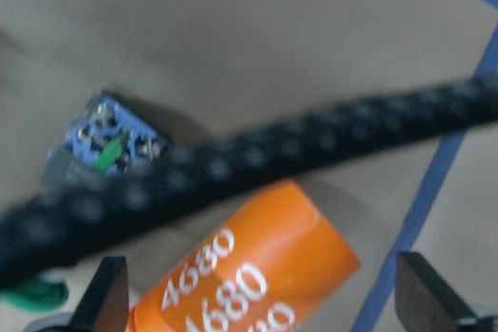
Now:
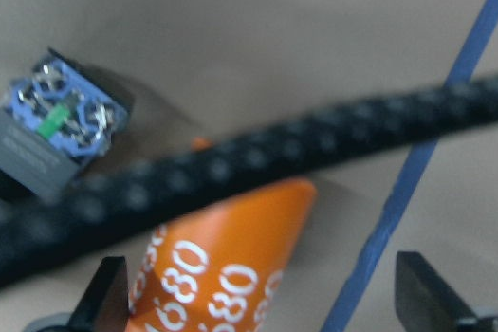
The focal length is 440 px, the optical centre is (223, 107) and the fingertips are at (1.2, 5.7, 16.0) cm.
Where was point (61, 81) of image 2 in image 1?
[113, 119]
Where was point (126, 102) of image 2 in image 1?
[169, 134]
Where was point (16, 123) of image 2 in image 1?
[76, 159]
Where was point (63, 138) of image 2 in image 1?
[117, 171]
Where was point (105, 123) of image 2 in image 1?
[152, 156]
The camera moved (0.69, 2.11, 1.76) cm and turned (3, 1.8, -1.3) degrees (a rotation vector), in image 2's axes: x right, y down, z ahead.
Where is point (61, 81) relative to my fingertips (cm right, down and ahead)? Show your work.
Same point in image 1: (113, 119)
Lens distortion: small
Corrected for the turn = (113, 119) rotated by (-3, -1.8, 1.3) degrees = (97, 140)
Parallax in y = 140 - 81 = 59 px
Pixels from centre = 140 - 107 = 33 px
Depth = (focal length * move down - pixels from centre * move ahead) / parallax = (440 * 2.11 - 33 * 1.76) / 59 = (928.4 - 58.08) / 59 = 870.32 / 59 = 14.8 cm
Right of the camera = (x - centre x) * depth / focal length = (61 - 223) * 14.8 / 440 = -5.4 cm
Down from the camera = (y - centre y) * depth / focal length = (81 - 107) * 14.8 / 440 = -0.9 cm
From the fingertips = (right, down, depth) - fingertips = (-5.4, -0.9, 14.8) - (1.2, 5.7, 16.0) = (-6.6, -6.6, -1.2) cm
Between the fingers? no
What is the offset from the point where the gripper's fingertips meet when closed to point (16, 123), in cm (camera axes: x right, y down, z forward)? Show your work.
Same point in image 1: (76, 159)
Lens distortion: small
Corrected for the turn = (76, 159) rotated by (-3, -1.8, 1.3) degrees = (58, 180)
Parallax in y = 180 - 123 = 57 px
Pixels from centre = 180 - 107 = 73 px
Depth = (focal length * move down - pixels from centre * move ahead) / parallax = (440 * 2.11 - 73 * 1.76) / 57 = (928.4 - 128.48) / 57 = 799.92 / 57 = 14.0 cm
Right of the camera = (x - centre x) * depth / focal length = (16 - 223) * 14.0 / 440 = -6.6 cm
Down from the camera = (y - centre y) * depth / focal length = (123 - 107) * 14.0 / 440 = 0.5 cm
From the fingertips = (right, down, depth) - fingertips = (-6.6, 0.5, 14.0) - (1.2, 5.7, 16.0) = (-7.8, -5.2, -2.0) cm
Between the fingers? no
